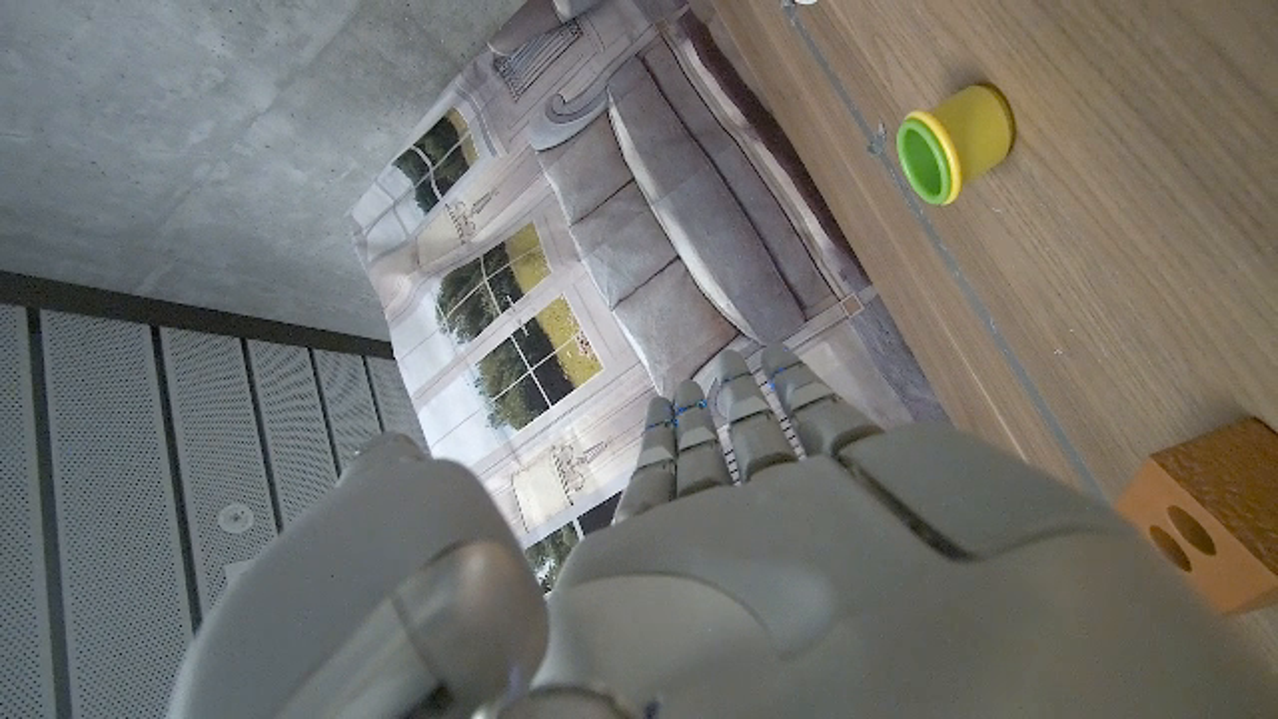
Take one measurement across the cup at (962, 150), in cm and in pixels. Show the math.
Physical size ≈ 4.4 cm
Edges: (940, 105), (976, 178)
Size in pixels = √((976 - 940)² + (178 - 105)²) = 81 px
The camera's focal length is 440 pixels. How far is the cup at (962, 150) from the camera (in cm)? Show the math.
Depth = focal length × physical size / size in pixels = 440 × 4.4 / 81 = 23.9 cm
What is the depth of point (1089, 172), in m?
0.22
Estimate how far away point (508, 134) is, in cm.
93.3
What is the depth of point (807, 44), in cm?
46.7
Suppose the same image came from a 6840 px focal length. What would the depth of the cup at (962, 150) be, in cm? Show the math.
Depth = focal length × physical size / size in pixels = 6840 × 4.4 / 81 = 371.6 cm
